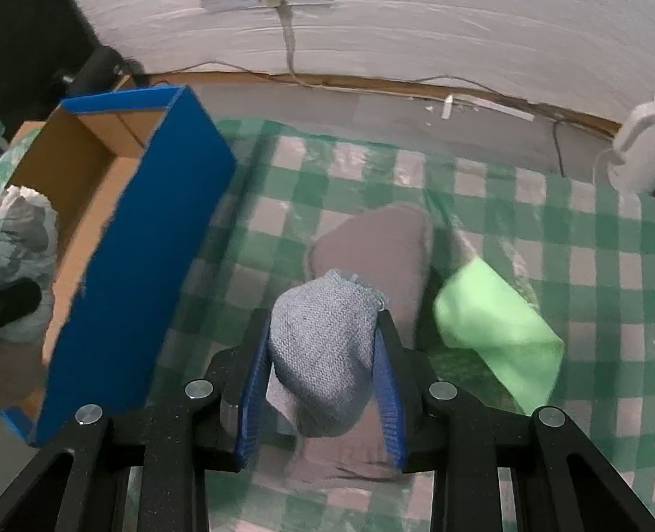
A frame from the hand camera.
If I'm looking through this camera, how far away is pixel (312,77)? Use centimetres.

90.6 cm

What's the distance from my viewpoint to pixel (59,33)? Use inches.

29.7 in

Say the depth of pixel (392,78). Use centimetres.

84.0 cm

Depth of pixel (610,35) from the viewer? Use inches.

19.2 in

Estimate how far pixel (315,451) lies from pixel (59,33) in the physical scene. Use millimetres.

1286 mm

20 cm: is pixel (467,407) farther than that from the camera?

No

